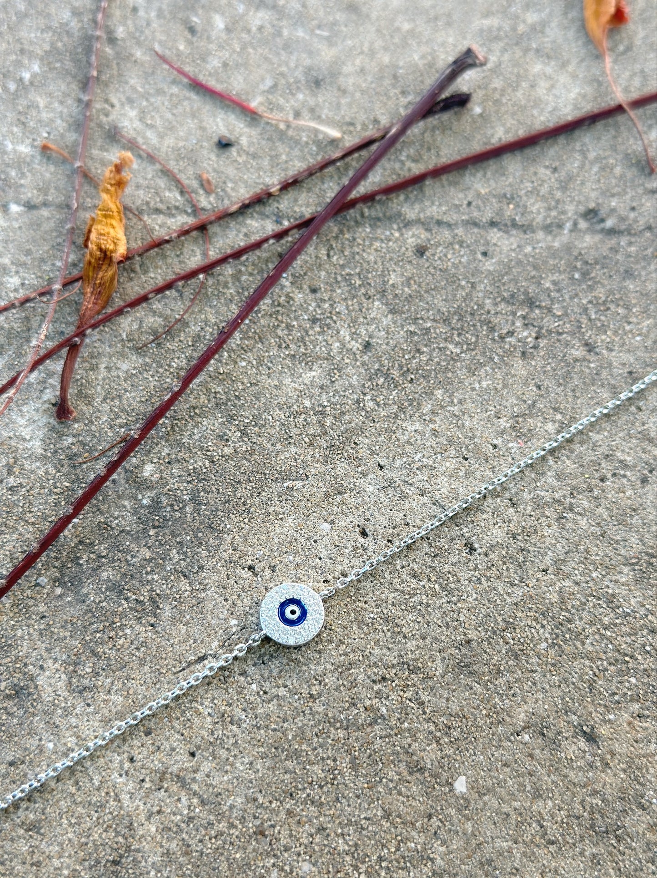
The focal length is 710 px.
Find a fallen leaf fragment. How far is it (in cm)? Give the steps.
Pixel: (100, 263)
Opposite edges: (63, 419), (123, 153)
Size in pixels = sqrt((123 - 63)^2 + (419 - 153)^2) = 273 px
Real size ≈ 4.5 cm
Depth = focal length * real size / size in pixels = 710 * 4.5 / 273 = 11.7 cm
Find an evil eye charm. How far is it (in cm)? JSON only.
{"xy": [291, 614], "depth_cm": 10.4}
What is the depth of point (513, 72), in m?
0.146
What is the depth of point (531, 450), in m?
0.118
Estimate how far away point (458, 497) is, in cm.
11.4
